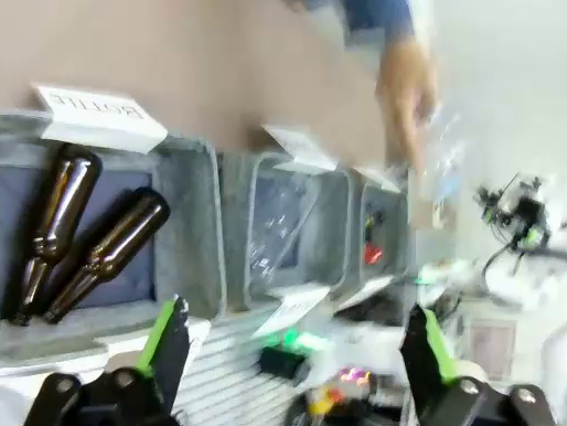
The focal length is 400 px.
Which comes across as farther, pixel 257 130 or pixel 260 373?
pixel 260 373

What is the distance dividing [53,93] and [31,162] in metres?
0.079

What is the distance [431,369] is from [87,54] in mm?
488

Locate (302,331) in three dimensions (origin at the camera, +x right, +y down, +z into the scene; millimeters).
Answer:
(52, 309, 1014)

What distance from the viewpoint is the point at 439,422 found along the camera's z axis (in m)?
0.084

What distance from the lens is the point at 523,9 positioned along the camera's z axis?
95.35 inches

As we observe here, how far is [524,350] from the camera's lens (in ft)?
8.152

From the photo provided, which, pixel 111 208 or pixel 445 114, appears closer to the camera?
pixel 111 208

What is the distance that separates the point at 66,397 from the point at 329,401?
1.119 m

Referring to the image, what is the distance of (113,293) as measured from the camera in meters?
0.459

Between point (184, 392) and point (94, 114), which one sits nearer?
point (94, 114)

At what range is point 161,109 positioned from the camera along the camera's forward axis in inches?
20.49

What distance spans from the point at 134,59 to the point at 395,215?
0.783 meters

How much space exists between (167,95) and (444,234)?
90.96 inches

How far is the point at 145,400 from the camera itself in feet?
0.301

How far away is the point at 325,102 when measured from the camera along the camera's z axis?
0.874 m

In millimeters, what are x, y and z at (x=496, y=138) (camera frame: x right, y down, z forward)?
(1744, -608, 2917)

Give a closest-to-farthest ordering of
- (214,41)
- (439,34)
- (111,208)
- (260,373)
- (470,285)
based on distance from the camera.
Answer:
(111,208), (214,41), (260,373), (470,285), (439,34)

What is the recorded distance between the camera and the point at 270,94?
2.335 ft

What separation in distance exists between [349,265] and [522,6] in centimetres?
290.0

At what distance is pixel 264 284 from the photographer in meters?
0.679

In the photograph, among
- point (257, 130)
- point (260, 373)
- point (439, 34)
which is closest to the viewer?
point (257, 130)

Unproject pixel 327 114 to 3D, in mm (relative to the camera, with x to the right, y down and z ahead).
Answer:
(98, -221, 875)
